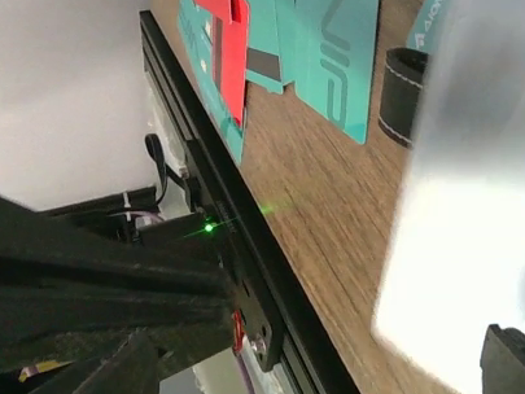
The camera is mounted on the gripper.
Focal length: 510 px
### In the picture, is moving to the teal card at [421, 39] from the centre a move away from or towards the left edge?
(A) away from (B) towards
(A)

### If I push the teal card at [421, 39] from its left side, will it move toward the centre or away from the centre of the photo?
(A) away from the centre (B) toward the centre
(A)

